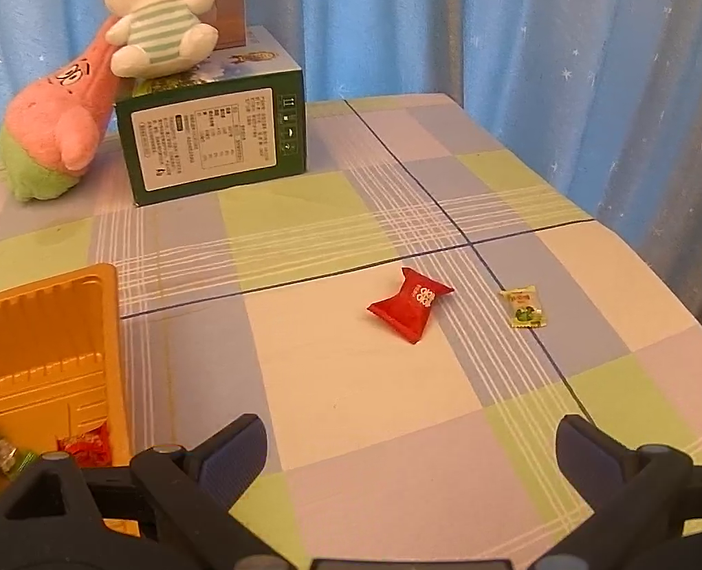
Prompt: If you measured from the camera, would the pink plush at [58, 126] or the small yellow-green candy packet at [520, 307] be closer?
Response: The small yellow-green candy packet.

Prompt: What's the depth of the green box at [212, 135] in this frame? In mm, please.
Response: 523 millimetres.

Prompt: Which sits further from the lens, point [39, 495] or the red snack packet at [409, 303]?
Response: The red snack packet at [409, 303].

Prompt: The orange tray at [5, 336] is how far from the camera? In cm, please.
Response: 34.6 centimetres.

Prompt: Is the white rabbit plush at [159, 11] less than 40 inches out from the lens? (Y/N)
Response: Y.

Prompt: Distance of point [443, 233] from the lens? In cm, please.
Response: 50.4 centimetres.

